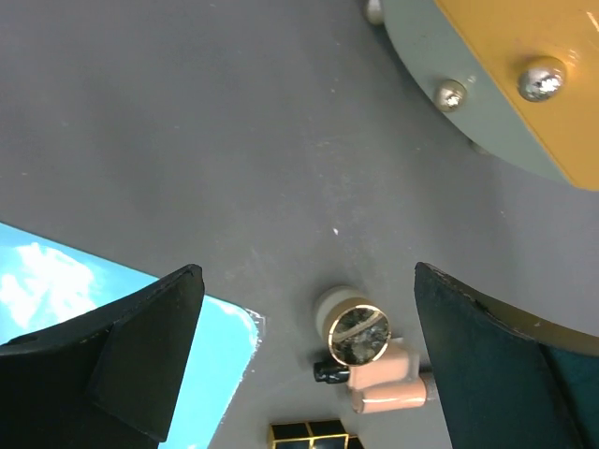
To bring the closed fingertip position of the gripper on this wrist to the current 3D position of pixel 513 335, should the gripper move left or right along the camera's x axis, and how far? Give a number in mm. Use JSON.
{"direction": "right", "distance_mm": 43}

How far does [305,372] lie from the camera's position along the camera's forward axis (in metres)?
0.350

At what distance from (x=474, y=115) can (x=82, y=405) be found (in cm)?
29.3

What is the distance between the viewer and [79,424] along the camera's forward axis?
2.84 inches

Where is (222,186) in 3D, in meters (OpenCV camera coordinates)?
(-0.067, -0.031, 0.298)

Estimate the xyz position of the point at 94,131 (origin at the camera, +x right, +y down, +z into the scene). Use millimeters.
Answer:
(-157, -70, 270)

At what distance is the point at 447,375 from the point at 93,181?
274 mm

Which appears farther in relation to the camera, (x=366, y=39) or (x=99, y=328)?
(x=366, y=39)

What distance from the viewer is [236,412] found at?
0.339 metres

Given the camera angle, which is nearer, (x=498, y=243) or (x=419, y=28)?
(x=419, y=28)

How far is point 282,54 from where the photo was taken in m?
0.291

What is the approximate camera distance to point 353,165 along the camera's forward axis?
1.059ft

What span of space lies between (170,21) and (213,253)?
0.180m

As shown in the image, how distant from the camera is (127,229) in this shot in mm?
286

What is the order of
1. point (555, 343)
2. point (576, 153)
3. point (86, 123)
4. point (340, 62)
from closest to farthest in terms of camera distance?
point (555, 343), point (576, 153), point (86, 123), point (340, 62)

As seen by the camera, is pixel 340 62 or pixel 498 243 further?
pixel 498 243

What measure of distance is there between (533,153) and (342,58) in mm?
165

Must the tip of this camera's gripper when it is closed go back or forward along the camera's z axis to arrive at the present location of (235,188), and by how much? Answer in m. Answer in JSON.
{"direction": "forward", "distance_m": 0.152}

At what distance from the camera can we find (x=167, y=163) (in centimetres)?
28.5

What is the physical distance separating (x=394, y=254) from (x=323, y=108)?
15.1 centimetres

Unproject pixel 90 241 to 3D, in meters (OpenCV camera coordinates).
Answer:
(-0.166, 0.013, 0.282)

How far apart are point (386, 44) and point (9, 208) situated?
1.058 ft

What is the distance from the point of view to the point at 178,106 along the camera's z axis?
0.280 metres

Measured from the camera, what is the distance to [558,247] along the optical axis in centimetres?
40.2

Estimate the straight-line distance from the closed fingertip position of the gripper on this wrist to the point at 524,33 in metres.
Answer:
0.173

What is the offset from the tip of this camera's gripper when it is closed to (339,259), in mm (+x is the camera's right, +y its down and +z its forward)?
(31, 12, 187)

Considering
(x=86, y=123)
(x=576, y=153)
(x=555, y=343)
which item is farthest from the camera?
(x=86, y=123)
